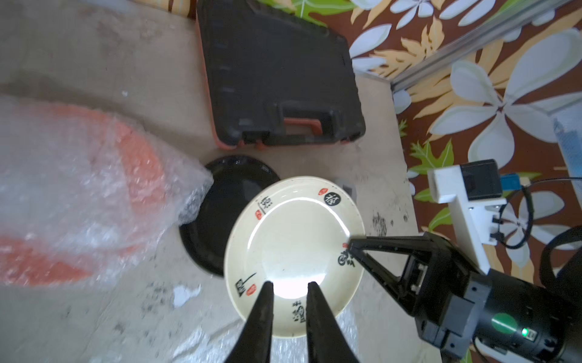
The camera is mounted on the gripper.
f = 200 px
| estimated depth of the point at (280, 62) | 29 centimetres |
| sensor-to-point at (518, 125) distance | 42 centimetres |
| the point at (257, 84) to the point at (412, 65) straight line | 50 centimetres |
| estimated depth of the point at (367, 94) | 51 centimetres |
